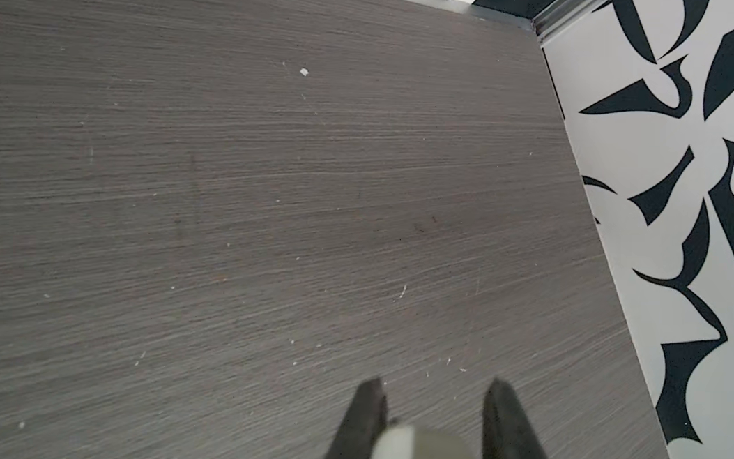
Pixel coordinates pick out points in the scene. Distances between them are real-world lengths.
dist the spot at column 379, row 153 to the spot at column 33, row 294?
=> 27.3 centimetres
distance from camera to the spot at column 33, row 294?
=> 31.5 centimetres
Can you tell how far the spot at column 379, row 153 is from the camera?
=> 46.0 centimetres
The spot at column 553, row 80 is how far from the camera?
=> 70.7 centimetres
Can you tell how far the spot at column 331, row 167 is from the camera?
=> 42.9 centimetres
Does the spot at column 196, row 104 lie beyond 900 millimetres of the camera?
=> no
